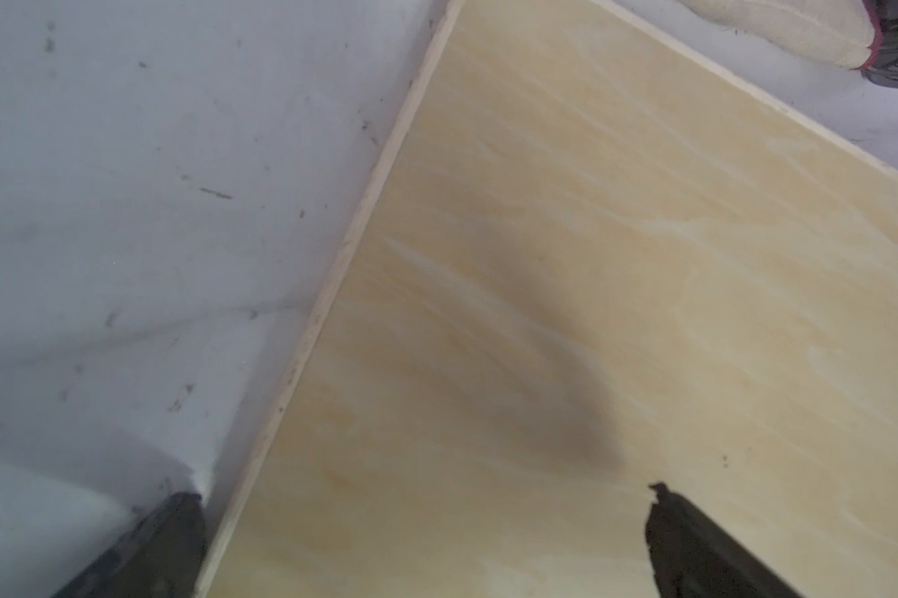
How far ahead of your fingertips is the pale plywood board at pixel (647, 290), counting only the way the gripper faces?
~4.7 centimeters
Am I to the right of the pale plywood board at pixel (647, 290), meaning I should slide left? (Y/N)
N
Please tell me how far I should go up or down in the gripper frame to center on the pale plywood board at pixel (647, 290).
up by 2.5 centimeters
